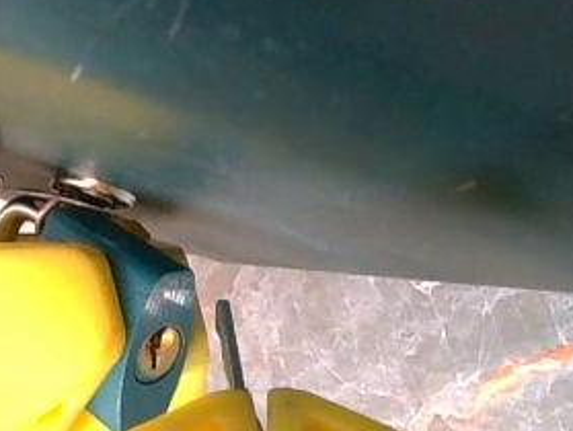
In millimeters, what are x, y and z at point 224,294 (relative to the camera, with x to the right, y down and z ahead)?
(-25, 32, 334)

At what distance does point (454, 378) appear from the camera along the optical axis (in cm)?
20.2

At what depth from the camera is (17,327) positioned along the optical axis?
3.99 inches

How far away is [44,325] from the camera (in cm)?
10.2

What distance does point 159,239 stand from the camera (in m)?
0.111

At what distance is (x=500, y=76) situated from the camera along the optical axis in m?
0.046

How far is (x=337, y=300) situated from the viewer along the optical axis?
0.820 feet

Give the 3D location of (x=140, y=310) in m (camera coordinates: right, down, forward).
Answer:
(-0.019, 0.012, 0.104)

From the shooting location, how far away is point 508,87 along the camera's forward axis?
0.151 feet

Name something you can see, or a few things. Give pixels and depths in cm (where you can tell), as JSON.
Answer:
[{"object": "key", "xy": [228, 370]}, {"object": "padlock", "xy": [140, 339], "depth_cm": 10.6}]

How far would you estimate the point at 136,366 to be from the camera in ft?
0.352
